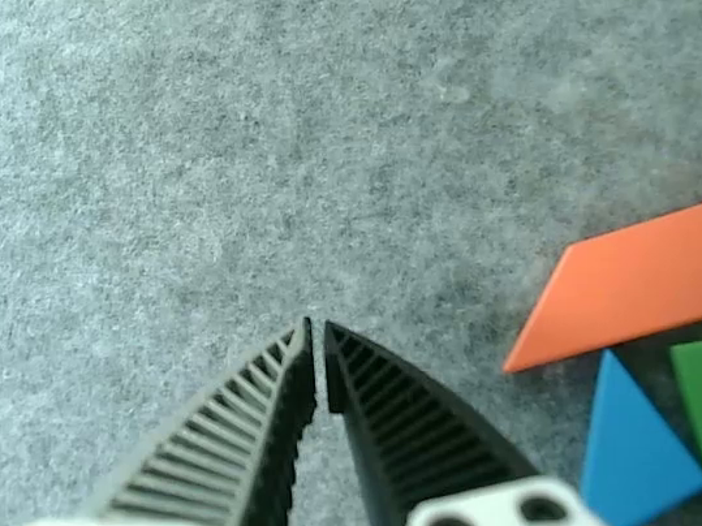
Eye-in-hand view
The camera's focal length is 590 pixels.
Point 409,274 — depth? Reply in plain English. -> Relative to the camera, point 409,274 sits at a depth of 0.164m.
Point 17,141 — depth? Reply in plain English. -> Relative to the camera, point 17,141 sits at a depth of 0.229m.
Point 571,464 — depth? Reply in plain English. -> Relative to the camera, point 571,464 sits at a depth of 0.140m.
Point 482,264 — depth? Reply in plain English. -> Relative to the camera, point 482,264 sits at a depth of 0.158m.
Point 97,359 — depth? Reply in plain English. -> Relative to the camera, point 97,359 sits at a depth of 0.194m.
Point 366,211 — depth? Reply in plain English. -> Relative to the camera, point 366,211 sits at a depth of 0.172m.
